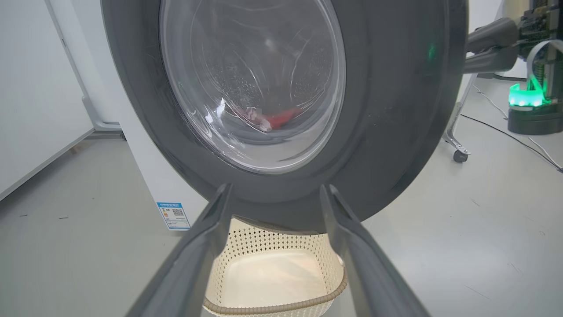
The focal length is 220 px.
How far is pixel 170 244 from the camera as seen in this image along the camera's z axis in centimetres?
62.3

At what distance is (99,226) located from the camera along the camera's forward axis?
2.208ft

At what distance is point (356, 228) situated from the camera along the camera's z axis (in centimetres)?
7.1

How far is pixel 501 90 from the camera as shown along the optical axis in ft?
7.012

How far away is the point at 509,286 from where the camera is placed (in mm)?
520

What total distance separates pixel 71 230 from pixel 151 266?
0.340 meters

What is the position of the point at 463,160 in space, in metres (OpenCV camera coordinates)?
(0.864, -0.063, 0.993)

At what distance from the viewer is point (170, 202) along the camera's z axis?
55.8 cm

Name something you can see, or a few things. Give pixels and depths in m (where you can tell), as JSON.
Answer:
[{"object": "washing machine", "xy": [145, 170], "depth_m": 0.499}, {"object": "clothes", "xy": [281, 118]}]

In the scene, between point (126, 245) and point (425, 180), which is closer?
point (126, 245)

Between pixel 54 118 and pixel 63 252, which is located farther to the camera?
pixel 54 118

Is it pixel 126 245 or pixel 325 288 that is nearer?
pixel 325 288

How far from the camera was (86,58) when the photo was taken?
915 millimetres

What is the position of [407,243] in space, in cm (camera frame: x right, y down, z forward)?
(37.2, 20.5, 63.2)

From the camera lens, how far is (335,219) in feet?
0.254

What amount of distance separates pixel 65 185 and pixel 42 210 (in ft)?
0.457

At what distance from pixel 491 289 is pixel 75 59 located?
67.23 inches

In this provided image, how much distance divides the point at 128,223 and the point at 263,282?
0.484m
